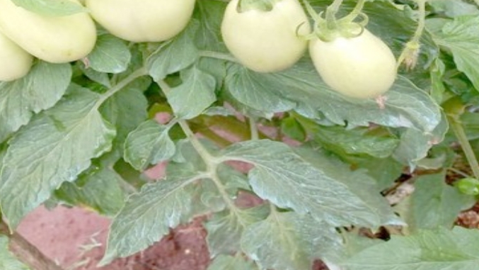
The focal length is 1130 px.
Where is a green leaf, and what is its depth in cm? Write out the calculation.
Location: (331, 103)
Edges: (226, 84), (439, 115)
Apparent size = √((439 − 226)² + (115 − 84)²) = 215 px
Actual size ≈ 11.6 cm
Depth = focal length × actual size ÷ apparent size = 1130 × 11.6 ÷ 215 = 61.0 cm
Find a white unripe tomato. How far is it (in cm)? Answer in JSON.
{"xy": [37, 24], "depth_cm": 57.0}
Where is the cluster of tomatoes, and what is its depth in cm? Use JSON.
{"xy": [163, 6], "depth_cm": 56.2}
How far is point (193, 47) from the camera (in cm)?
62.6
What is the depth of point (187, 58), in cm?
62.0
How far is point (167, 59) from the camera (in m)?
0.622
